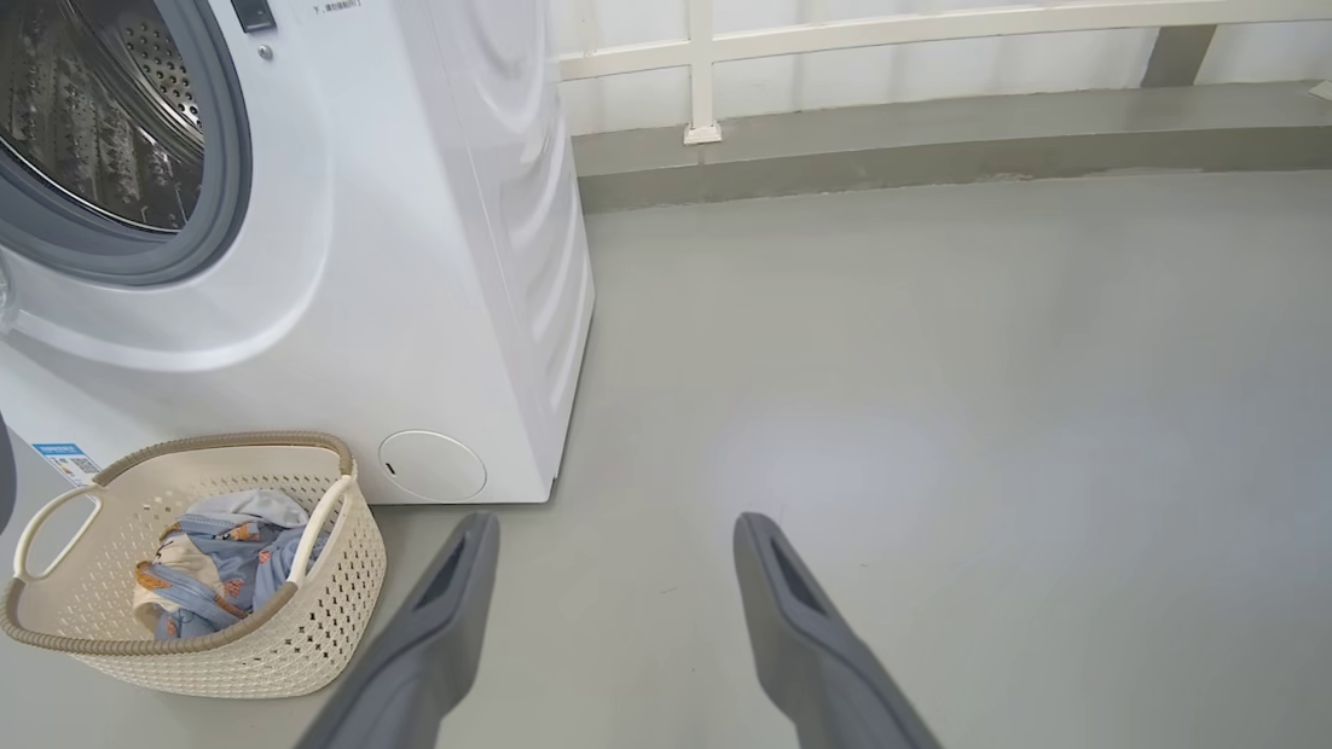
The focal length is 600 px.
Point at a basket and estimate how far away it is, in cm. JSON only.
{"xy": [277, 656], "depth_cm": 44.4}
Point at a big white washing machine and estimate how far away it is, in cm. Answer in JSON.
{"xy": [266, 173], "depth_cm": 40.6}
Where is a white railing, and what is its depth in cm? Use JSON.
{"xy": [696, 52], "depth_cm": 105.5}
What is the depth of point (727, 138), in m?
1.156
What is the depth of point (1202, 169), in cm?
93.3
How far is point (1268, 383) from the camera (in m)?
0.587
